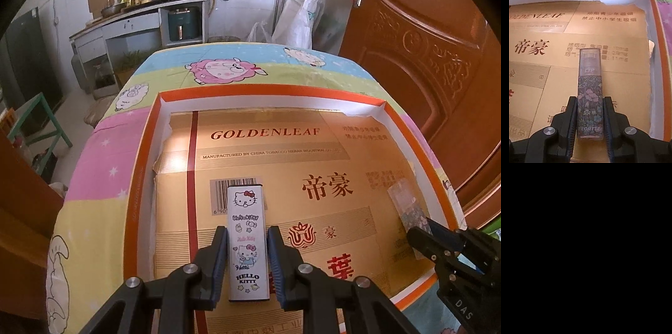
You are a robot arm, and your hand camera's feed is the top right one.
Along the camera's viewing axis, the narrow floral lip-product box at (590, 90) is 12.1 cm out.
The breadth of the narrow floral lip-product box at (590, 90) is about 2.0 cm.
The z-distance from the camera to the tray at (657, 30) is 15.8 cm.
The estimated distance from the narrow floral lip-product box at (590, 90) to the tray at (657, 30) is 10.0 cm.
